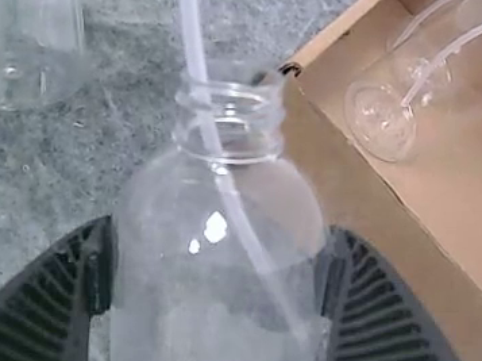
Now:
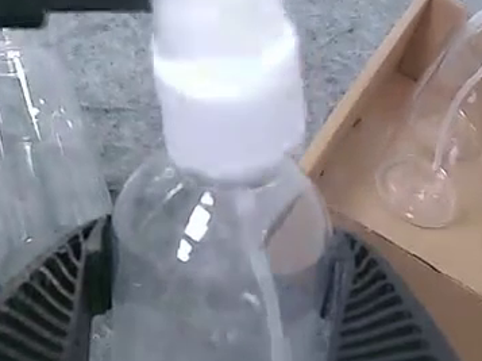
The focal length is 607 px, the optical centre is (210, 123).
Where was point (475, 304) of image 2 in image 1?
[424, 244]
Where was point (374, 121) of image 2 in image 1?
[360, 39]
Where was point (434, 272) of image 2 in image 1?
[397, 203]
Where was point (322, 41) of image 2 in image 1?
out of view
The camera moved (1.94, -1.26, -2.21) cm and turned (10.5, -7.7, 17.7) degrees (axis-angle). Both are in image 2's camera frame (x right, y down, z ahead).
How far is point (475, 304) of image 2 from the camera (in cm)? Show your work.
Same point in image 1: (424, 244)
Lens distortion: small
Without the rotation = (424, 244) rotated by (-10.5, 7.7, -17.7) degrees = (581, 281)
Shift in x = 581 - 475 = 106 px
Pixels from centre = 581 - 210 = 371 px
Depth = (focal length · move right - pixels from centre · move ahead) / shift = (607 · 1.94 - 371 · (-2.21)) / 106 = (1177.58 - (-819.91)) / 106 = 1997.49 / 106 = 18.8 cm
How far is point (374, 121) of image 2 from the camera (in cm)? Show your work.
Same point in image 1: (360, 39)
Lens distortion: small
Without the rotation = (360, 39) rotated by (-10.5, 7.7, -17.7) degrees = (429, 93)
Shift in x = 429 - 374 = 55 px
Pixels from centre = 429 - 210 = 219 px
Depth = (focal length · move right - pixels from centre · move ahead) / shift = (607 · 1.94 - 219 · (-2.21)) / 55 = (1177.58 - (-483.99)) / 55 = 1661.57 / 55 = 30.2 cm
